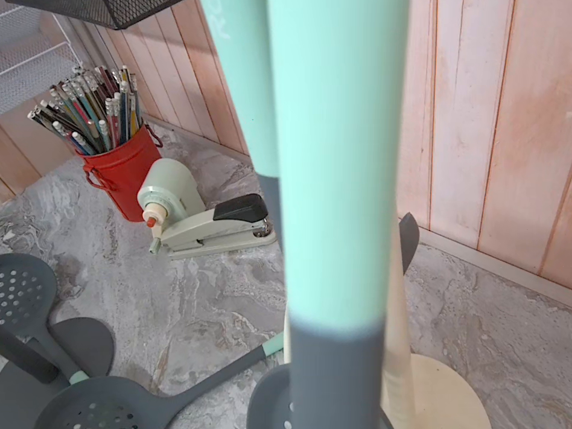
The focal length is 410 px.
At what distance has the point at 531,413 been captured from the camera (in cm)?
31.4

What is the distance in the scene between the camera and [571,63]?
289mm

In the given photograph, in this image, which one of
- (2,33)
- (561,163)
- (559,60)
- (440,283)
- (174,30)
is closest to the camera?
(559,60)

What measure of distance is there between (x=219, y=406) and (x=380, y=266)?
16.10 inches

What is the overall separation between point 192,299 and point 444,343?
30.3 cm

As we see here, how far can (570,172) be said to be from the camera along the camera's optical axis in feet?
1.09

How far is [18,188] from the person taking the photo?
84.9cm

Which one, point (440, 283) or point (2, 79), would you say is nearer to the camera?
point (440, 283)

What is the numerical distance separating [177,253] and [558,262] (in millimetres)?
462

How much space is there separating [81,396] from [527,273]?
47.1cm

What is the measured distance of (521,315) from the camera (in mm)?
371

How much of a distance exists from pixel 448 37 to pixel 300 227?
36.9 cm

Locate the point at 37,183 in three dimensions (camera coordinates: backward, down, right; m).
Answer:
(-0.812, -0.051, -0.448)

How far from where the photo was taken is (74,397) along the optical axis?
0.42 m

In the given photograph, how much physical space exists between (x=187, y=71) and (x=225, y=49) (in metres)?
0.67

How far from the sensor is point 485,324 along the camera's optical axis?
0.38m

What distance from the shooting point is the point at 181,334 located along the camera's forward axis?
48.4 cm

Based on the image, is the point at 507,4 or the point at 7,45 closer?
the point at 507,4

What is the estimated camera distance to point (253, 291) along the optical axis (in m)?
0.50

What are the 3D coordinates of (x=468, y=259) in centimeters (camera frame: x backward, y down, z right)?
(-43.6, 4.8, 20.9)

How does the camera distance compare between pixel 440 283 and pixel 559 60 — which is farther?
pixel 440 283

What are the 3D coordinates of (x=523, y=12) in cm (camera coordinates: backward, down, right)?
(-29.7, -14.6, 18.5)

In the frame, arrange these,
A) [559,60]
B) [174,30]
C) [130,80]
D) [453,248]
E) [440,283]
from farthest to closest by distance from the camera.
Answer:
[174,30] > [130,80] > [453,248] > [440,283] > [559,60]
